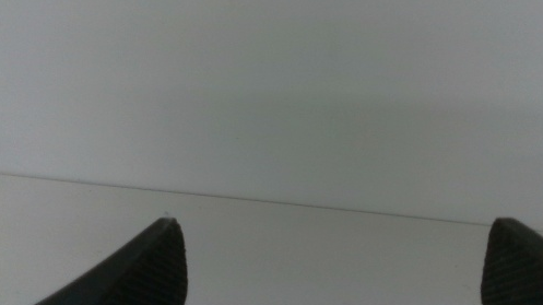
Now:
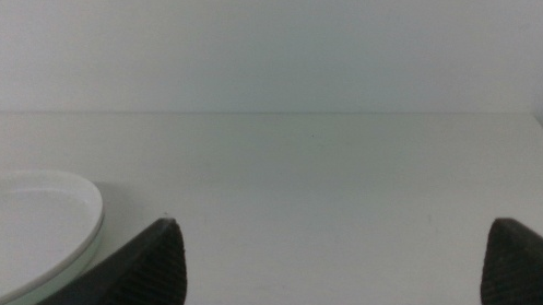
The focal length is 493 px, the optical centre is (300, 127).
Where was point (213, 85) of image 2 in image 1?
[349, 192]
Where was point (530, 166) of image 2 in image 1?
out of view
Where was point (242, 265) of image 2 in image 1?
out of view
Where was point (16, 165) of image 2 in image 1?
hidden
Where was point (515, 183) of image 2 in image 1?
out of view
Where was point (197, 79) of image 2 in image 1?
[332, 185]
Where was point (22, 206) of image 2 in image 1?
out of view
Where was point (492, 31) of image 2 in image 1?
out of view
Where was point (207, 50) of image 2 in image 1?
[344, 163]
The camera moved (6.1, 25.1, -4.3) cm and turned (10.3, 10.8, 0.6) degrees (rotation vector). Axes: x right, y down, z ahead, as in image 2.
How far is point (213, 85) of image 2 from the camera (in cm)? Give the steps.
Match in image 1: (349, 192)
Lens distortion: small
With the camera's turn undone = (349, 192) rotated by (-10.3, -10.8, -0.6) degrees = (257, 285)
Shift in y = 285 - 85 = 200 px
Pixels from centre = 285 - 127 = 158 px
Depth = (focal length * move down - pixels from centre * move ahead) / shift = (493 * 25.1 - 158 * (-4.3)) / 200 = (12374.3 - (-679.4)) / 200 = 13053.7 / 200 = 65.3 cm
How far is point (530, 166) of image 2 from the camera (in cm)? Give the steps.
Match in image 1: out of view, so can't triangulate
Estimated depth ~ 51.8 cm
